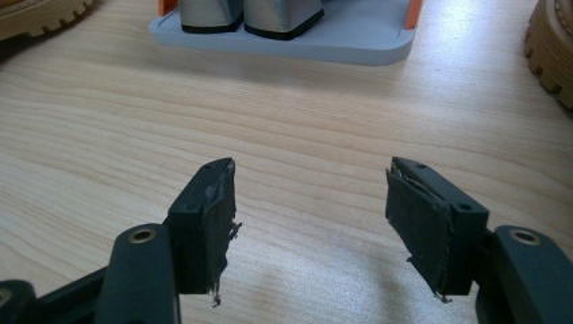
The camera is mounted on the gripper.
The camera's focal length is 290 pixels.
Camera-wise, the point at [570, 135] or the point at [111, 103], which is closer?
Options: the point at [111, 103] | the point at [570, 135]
the point at [570, 135]

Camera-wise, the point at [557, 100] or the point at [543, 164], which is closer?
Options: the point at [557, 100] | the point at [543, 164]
the point at [543, 164]

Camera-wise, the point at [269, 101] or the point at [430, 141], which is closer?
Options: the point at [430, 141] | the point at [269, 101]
the point at [430, 141]

